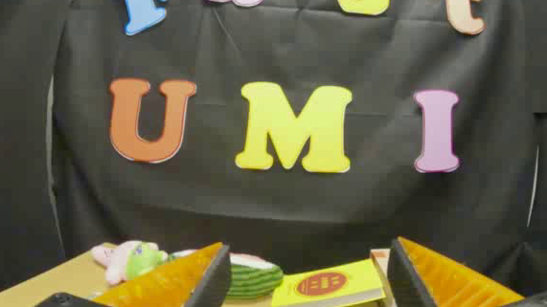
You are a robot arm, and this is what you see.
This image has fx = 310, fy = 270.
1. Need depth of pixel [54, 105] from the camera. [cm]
105.2cm
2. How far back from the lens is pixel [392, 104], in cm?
96.6cm
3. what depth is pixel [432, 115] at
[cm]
94.2cm
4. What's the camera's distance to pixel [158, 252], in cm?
79.6cm
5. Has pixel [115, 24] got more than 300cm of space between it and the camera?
No
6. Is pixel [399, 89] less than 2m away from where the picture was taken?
Yes
